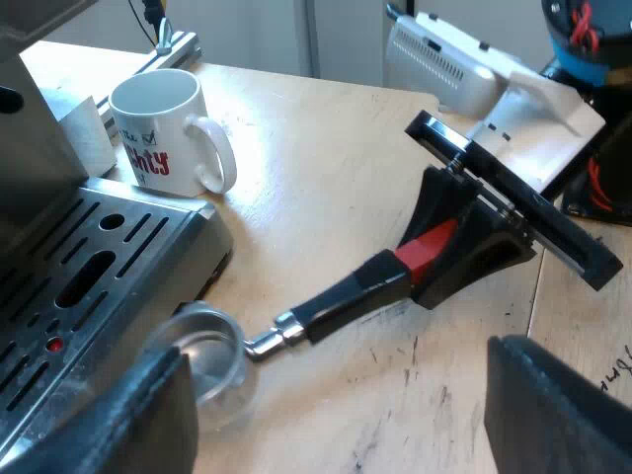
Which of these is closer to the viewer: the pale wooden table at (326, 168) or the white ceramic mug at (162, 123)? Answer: white ceramic mug
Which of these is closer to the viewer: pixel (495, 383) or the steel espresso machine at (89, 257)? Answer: pixel (495, 383)
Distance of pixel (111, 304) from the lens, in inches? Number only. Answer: 15.9
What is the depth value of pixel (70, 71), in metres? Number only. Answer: 0.774
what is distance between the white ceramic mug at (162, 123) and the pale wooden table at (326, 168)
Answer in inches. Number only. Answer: 6.4
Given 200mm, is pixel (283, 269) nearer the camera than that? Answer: No
